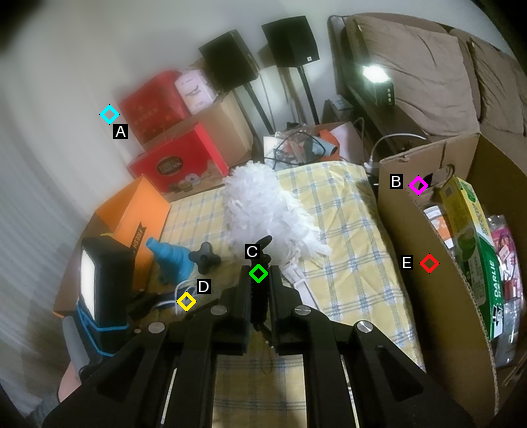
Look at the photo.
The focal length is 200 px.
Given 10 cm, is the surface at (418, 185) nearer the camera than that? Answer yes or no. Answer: No.
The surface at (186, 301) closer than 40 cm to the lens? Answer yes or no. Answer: Yes.
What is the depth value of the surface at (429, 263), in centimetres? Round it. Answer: Around 14 cm.
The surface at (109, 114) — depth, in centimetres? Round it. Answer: Around 54 cm.
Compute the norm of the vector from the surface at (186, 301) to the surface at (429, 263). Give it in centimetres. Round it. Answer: Around 28 cm.
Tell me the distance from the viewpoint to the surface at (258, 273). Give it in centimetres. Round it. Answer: Around 11 cm.
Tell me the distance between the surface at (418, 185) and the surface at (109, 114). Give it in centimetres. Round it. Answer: Around 93 cm.
